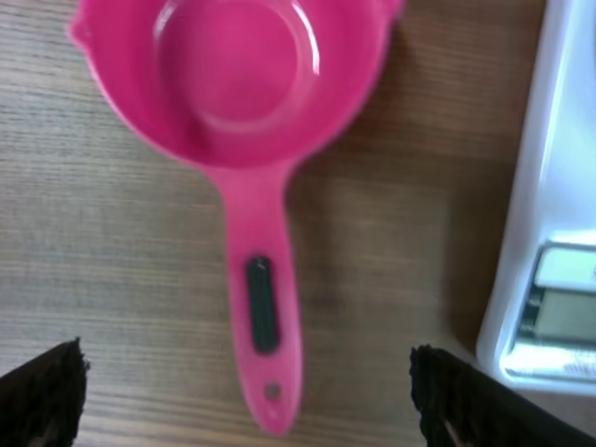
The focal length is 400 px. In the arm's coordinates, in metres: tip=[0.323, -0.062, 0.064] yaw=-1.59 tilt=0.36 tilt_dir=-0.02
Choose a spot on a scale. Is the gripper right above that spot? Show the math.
Scale: pixel (568, 333)
Going straight down, the gripper lands at: (256, 287)
Error right in the image ≈ 0.119 m
Error up in the image ≈ -0.013 m
Image right, in the arm's axes = (cos(yaw), sin(yaw)) = (cos(-1.59), sin(-1.59)) = (-0.019, -1.000)
Image up, in the arm's axes = (-sin(yaw), cos(yaw)) = (1.000, -0.019)
Move = error right × image right + error up × image up = 0.119 × (-0.019, -1.000) + (-0.013) × (1.000, -0.019) = (-0.015, -0.119) m
New position = tip + move = (0.323, -0.062) + (-0.015, -0.119) = (0.308, -0.181) m
Length of the move = √((-0.015)² + (-0.119)²) = 0.120 m
Lined up (within 0.02 m)? 0.120 ≥ 0.02, so no
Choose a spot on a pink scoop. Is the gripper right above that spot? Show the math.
Pink scoop: pixel (236, 78)
Going straight down, the gripper lands at: (256, 287)
Error right in the image ≈ -0.009 m
Error up in the image ≈ 0.084 m
Image right, in the arm's axes = (cos(yaw), sin(yaw)) = (cos(-1.59), sin(-1.59)) = (-0.019, -1.000)
Image up, in the arm's axes = (-sin(yaw), cos(yaw)) = (1.000, -0.019)
Move = error right × image right + error up × image up = -0.009 × (-0.019, -1.000) + 0.084 × (1.000, -0.019) = (0.084, 0.007) m
New position = tip + move = (0.323, -0.062) + (0.084, 0.007) = (0.407, -0.055) m
Length of the move = √(0.084² + 0.007²) = 0.084 m
Lined up (within 0.02 m)? 0.084 ≥ 0.02, so no
